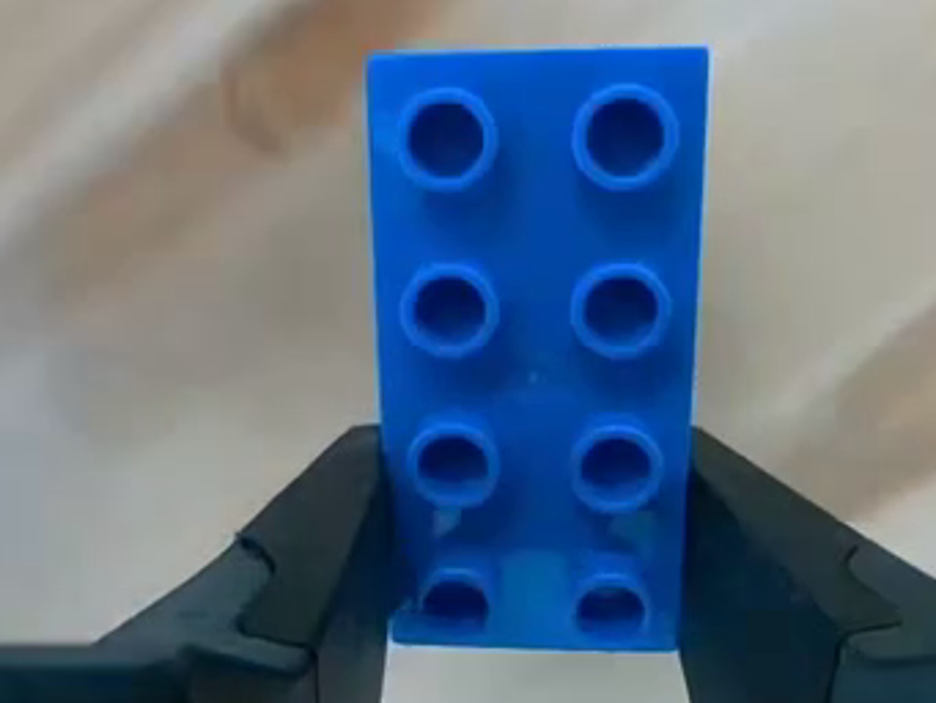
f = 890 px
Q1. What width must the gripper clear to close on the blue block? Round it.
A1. approximately 3 centimeters

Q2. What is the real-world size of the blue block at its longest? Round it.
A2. approximately 6 centimeters

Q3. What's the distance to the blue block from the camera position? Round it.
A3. approximately 8 centimeters

